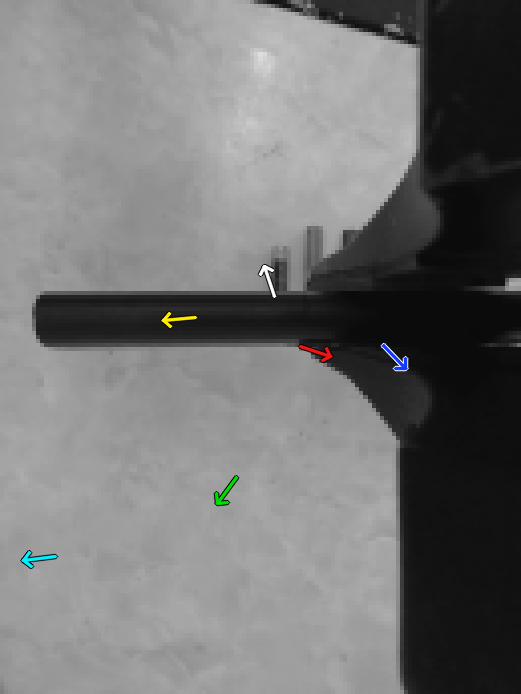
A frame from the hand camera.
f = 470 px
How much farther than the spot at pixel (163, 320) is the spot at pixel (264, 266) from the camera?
The additional distance from the camera to the spot at pixel (264, 266), beyond the spot at pixel (163, 320), is 0.206 m.
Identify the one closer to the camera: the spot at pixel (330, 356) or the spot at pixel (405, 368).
Depth-wise, of the spot at pixel (330, 356) and the spot at pixel (405, 368), the nearer is the spot at pixel (405, 368).
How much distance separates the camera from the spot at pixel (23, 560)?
From the viewpoint of this photo, the spot at pixel (23, 560) is 0.366 m away.
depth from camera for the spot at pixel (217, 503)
The spot at pixel (217, 503) lies at roughly 0.337 m from the camera.
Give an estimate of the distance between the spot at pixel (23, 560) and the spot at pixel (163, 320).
The direct distance between the spot at pixel (23, 560) and the spot at pixel (163, 320) works out to 0.345 m.
